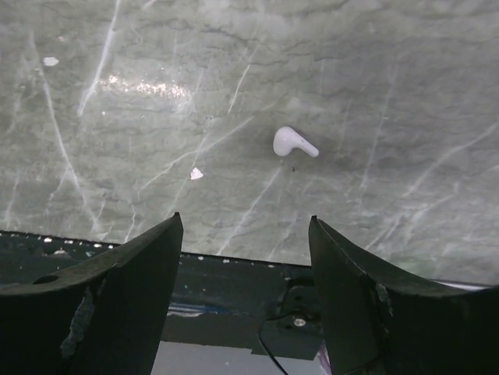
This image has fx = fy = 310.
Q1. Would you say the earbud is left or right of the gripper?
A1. Right.

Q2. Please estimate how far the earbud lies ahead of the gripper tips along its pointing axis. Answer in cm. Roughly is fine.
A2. ~6 centimetres.

